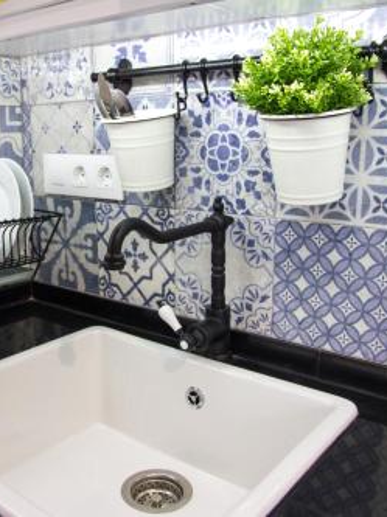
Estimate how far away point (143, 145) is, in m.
1.002
